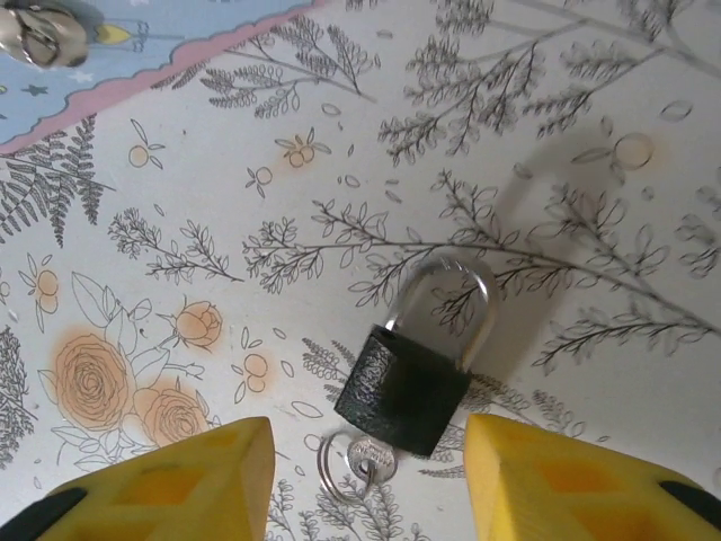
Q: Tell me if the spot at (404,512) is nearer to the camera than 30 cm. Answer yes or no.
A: yes
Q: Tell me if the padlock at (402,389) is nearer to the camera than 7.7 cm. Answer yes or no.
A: no
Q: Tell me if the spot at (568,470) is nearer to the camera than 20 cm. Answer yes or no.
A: yes
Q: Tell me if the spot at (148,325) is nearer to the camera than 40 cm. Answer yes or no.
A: yes
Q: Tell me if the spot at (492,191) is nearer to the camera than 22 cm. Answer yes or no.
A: yes
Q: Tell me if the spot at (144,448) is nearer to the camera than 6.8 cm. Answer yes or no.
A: no
